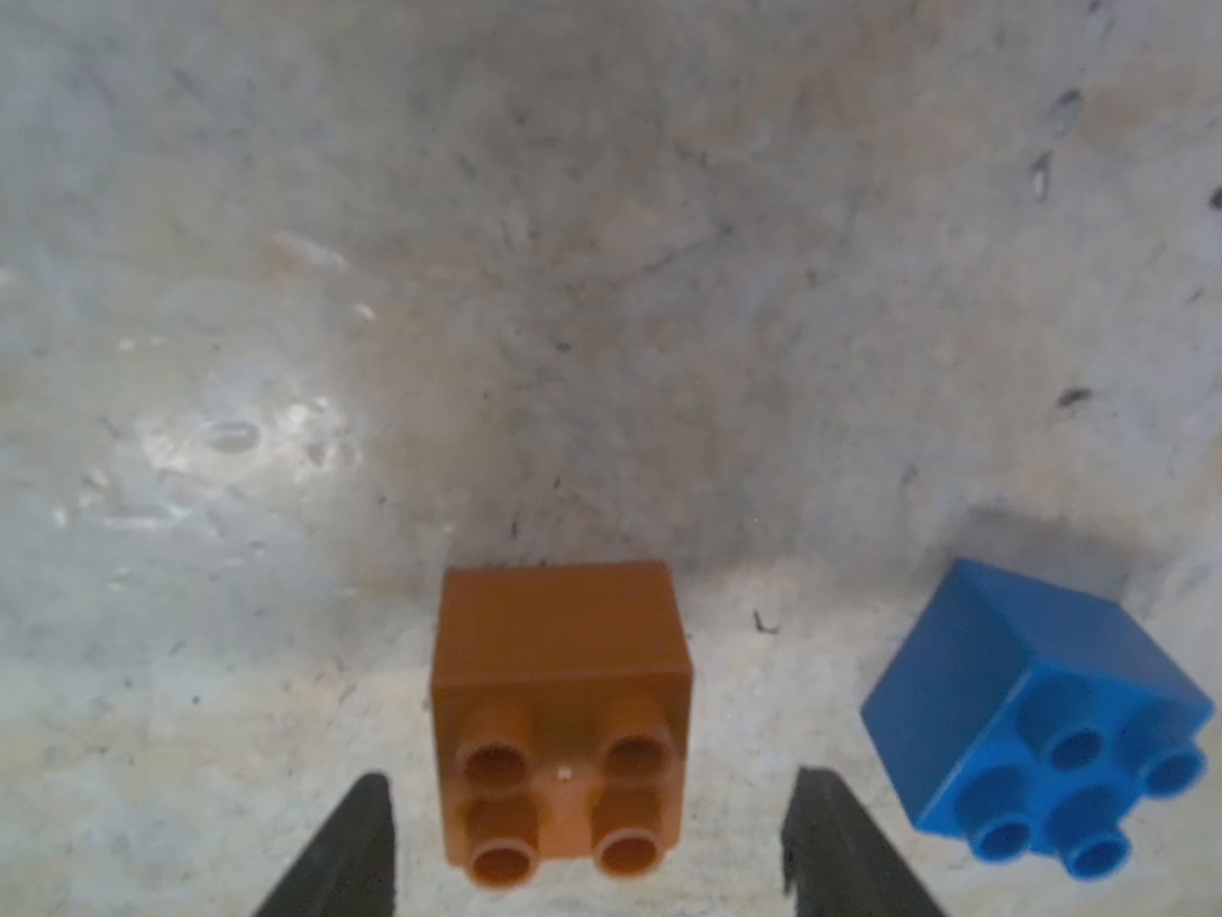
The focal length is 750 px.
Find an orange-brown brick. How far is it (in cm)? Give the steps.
Location: (562, 668)
Edge pixels: (435, 731), (687, 720)
Apparent span = √((687 - 435)² + (731 - 720)²) = 252 px
Actual span ≈ 3.1 cm
Distance = focal length · actual span / apparent span = 750 · 3.1 / 252 = 9.2 cm
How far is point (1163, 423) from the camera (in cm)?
10.6
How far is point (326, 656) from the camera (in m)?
0.11
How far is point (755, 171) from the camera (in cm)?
8.7
